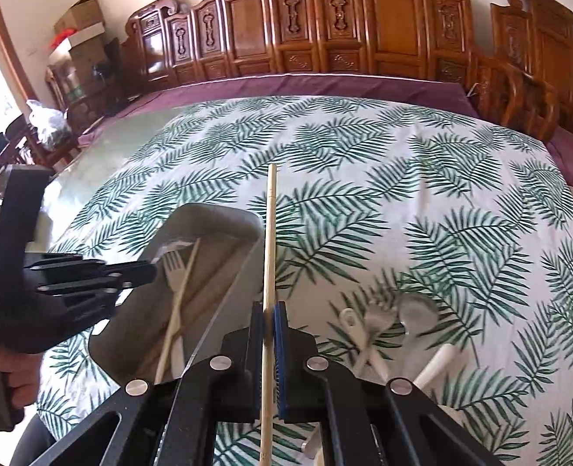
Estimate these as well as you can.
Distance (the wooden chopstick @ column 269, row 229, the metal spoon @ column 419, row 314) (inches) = 6.9
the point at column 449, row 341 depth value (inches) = 8.0
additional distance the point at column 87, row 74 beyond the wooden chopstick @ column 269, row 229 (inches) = 42.4
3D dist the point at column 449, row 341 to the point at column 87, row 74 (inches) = 86.3
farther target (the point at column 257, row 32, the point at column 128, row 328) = point at column 257, row 32
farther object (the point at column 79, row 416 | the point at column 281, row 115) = point at column 281, row 115
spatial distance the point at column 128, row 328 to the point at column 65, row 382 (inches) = 5.5
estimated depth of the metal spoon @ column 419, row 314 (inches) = 8.9
